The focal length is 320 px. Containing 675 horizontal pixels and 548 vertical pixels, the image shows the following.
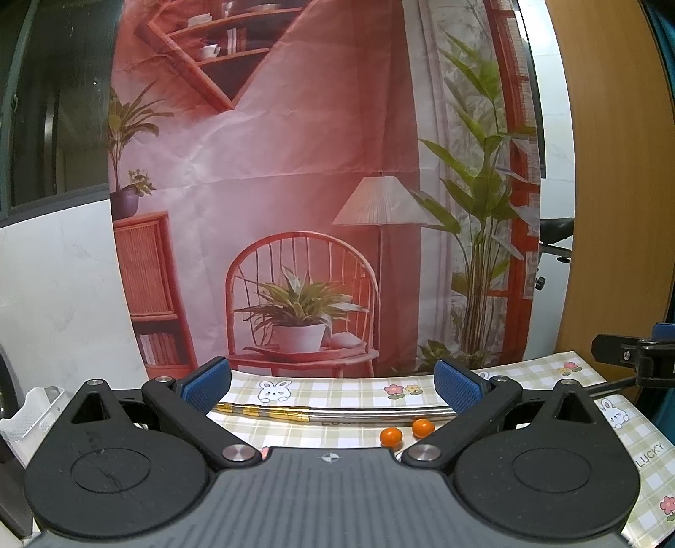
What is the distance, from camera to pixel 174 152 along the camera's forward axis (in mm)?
718

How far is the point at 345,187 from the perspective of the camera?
0.757 meters

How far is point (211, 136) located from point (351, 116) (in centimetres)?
35.9

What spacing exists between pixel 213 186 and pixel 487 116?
2.468 feet

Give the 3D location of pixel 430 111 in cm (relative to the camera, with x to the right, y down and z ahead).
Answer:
(25.4, -44.8, 69.7)

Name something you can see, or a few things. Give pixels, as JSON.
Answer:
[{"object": "white plastic basket", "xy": [32, 411]}]

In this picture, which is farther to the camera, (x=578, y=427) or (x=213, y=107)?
(x=213, y=107)

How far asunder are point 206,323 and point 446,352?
2.314 feet

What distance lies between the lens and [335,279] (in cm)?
82.5

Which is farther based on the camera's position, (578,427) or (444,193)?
(444,193)

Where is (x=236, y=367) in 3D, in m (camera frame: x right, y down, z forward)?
(-0.280, 0.243, 0.902)

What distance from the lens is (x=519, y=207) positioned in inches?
29.99

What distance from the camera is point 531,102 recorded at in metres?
0.660

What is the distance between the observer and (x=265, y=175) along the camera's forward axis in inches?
29.34

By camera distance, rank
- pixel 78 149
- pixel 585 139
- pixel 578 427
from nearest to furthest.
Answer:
pixel 578 427, pixel 585 139, pixel 78 149

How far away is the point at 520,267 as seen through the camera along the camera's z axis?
80.9 cm

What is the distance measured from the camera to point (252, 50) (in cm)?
64.5

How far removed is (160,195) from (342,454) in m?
0.877
